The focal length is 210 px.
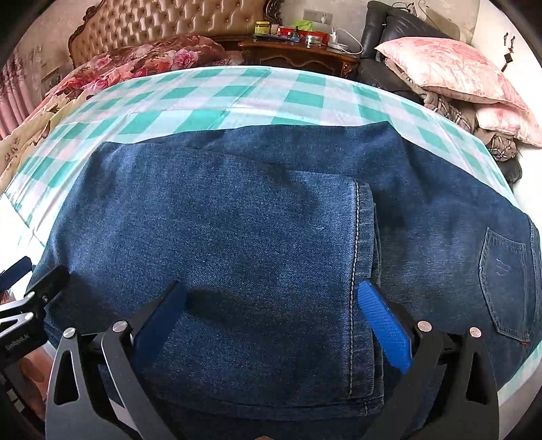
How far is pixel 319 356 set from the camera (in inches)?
3.55

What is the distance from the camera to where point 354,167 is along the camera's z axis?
15.9 cm

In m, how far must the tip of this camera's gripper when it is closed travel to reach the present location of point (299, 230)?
0.036

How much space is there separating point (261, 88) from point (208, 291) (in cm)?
31.9

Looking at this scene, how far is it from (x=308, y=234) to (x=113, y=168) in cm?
19.1

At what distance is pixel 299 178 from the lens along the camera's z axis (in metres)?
0.150

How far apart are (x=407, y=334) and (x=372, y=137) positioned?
18.9 cm

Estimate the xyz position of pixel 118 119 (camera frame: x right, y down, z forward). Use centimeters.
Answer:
(-27.0, -18.3, 25.6)

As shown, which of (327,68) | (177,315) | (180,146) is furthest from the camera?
(327,68)

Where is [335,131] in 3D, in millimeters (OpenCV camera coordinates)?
(63, -94, 190)

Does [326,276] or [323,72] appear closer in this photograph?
[326,276]

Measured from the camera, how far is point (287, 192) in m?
0.145

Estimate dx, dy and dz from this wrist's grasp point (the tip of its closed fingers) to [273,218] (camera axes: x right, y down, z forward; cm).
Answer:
(-0.1, -4.0, 0.7)

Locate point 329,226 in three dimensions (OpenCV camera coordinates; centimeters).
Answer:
(3.6, 0.2, 13.0)

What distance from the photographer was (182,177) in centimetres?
15.0

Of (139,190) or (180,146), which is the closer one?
(139,190)

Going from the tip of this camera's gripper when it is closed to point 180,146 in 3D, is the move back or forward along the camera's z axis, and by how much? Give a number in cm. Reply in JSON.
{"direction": "forward", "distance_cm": 4.1}

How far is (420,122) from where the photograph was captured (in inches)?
11.17

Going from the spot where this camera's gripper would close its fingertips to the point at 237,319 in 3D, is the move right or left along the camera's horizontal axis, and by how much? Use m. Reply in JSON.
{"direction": "left", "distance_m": 0.020}

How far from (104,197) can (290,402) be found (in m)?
0.209

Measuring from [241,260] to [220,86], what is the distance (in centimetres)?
33.1

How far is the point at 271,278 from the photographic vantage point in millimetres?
115

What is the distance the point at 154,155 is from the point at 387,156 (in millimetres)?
214

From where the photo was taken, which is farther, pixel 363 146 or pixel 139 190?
pixel 363 146

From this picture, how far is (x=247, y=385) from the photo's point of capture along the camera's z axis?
82mm

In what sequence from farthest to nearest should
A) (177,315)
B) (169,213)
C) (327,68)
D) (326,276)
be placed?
(327,68)
(169,213)
(326,276)
(177,315)

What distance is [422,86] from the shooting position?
0.404 m
